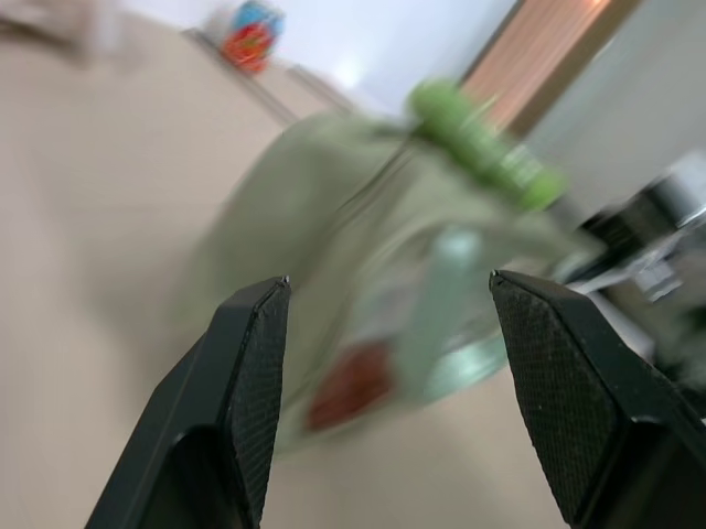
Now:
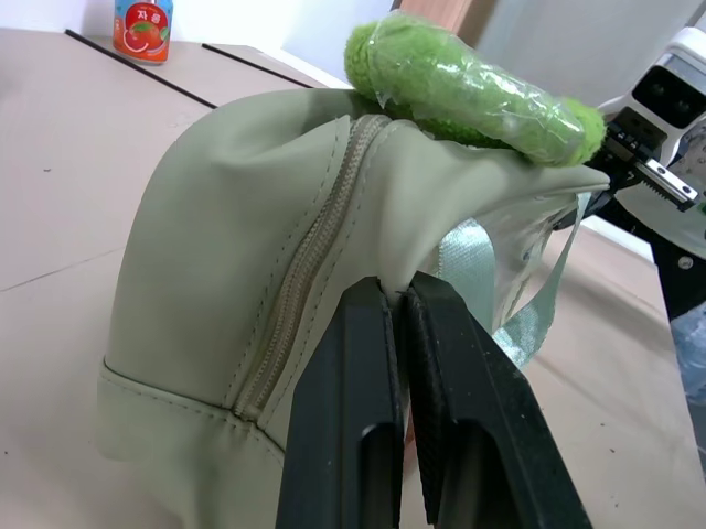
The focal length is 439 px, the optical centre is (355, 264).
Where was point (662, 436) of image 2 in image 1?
hidden
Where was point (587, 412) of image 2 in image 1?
hidden
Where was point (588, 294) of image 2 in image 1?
hidden
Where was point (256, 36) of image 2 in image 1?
[337, 69]
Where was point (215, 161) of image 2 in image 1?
[320, 158]
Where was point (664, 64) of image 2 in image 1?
[669, 172]
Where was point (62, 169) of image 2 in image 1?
[167, 141]
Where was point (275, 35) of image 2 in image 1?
[353, 72]
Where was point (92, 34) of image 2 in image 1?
[204, 39]
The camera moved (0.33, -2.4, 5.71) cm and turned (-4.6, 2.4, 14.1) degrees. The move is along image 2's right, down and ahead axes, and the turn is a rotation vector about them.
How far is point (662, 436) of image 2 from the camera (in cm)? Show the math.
Same point in image 1: hidden, so can't triangulate
Depth by eye ≈ 30.4 cm
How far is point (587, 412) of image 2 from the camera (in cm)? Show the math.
Same point in image 1: hidden, so can't triangulate
Depth by eye ≈ 29.8 cm
